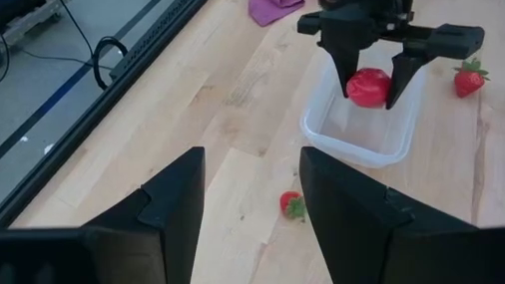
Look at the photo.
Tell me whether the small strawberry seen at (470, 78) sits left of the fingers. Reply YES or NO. NO
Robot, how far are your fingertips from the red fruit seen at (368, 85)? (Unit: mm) Close to 288 millimetres.
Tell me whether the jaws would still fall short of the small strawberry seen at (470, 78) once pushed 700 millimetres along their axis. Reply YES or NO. NO
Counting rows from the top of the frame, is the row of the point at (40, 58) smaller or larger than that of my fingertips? The row number is smaller for the point at (40, 58).
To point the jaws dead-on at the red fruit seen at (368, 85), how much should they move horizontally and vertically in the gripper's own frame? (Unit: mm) In the end effector's frame, pointing the fingers straight at the red fruit seen at (368, 85) calls for a shift of 146 millimetres to the right and 42 millimetres down.
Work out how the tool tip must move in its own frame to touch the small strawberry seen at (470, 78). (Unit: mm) The gripper should go 312 millimetres to the right, 53 millimetres down and 316 millimetres forward.
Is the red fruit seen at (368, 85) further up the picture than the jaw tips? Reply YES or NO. YES.
